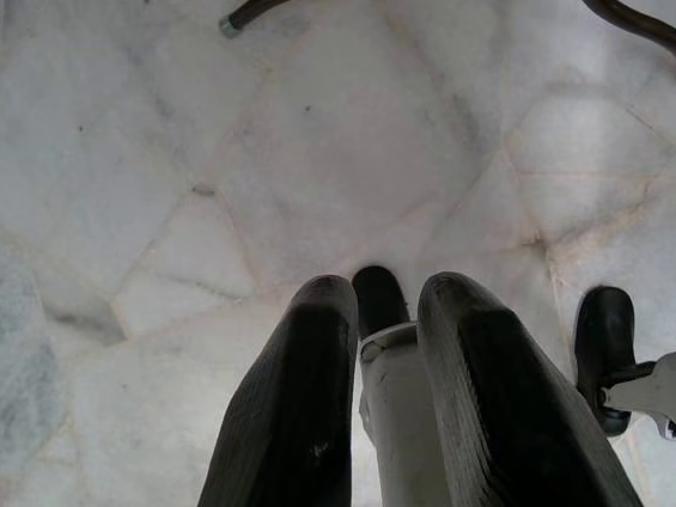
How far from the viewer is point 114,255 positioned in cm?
69.5

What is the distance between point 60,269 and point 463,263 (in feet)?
1.865

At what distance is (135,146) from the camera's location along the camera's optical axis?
0.696 meters

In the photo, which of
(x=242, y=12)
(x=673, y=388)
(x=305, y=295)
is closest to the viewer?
(x=305, y=295)

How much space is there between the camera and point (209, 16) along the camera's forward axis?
690 mm

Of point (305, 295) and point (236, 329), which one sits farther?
point (236, 329)

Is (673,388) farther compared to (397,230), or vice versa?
(397,230)

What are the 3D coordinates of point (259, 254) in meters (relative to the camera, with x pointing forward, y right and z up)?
(0.680, -0.109, -0.001)

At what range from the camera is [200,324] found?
685mm

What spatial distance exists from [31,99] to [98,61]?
113 millimetres

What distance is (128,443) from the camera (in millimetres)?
690

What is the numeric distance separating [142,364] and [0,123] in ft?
1.329

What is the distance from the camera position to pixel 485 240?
0.661 metres

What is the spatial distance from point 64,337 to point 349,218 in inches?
17.33

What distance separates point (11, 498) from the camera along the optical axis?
69.8 centimetres

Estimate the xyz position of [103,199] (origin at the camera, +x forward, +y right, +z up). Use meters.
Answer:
(0.698, -0.332, 0.077)

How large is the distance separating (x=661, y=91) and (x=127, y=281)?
2.584 feet

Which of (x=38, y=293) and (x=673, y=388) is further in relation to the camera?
(x=38, y=293)

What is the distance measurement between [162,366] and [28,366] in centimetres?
19.5

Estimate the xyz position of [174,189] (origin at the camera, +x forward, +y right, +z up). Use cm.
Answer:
(69.0, -23.0, 9.0)

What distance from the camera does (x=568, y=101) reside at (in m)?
0.659

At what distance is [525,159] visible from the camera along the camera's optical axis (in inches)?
25.99

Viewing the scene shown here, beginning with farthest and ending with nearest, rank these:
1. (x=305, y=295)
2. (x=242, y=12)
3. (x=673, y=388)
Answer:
(x=242, y=12) > (x=673, y=388) > (x=305, y=295)
